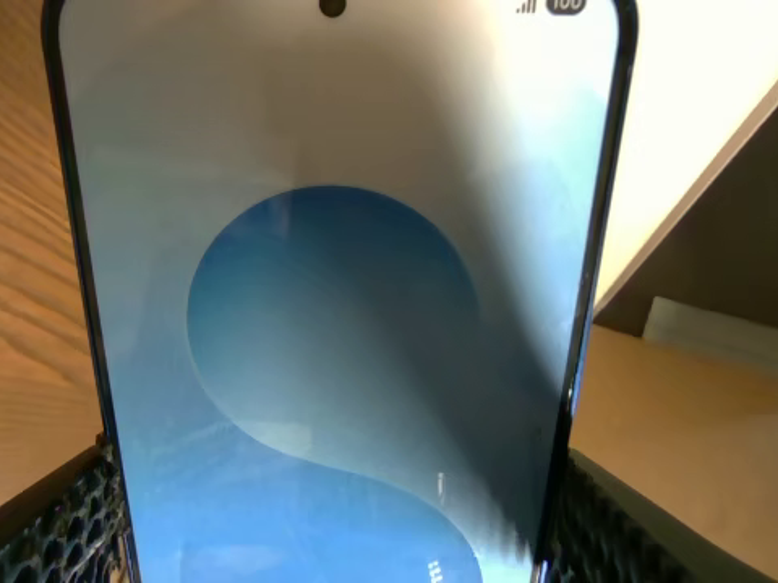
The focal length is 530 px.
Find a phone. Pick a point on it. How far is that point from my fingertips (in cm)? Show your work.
Where the fingertips would meet: at (333, 478), depth ≈ 9.5 cm
Phone: at (339, 156), depth ≈ 7.4 cm
Ahead = object depth − fingertip depth = 7.4 − 9.5 = -2.1 cm
Right of the fingertips ≈ 0.1 cm
Down from the fingertips ≈ -5.3 cm
Distance = √(ahead² + right² + down²) = √((-2.1)² + 0.1² + (-5.3)²) = 5.7 cm
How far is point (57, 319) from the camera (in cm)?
31.6
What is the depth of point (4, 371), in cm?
29.3
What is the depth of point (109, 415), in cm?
8.6
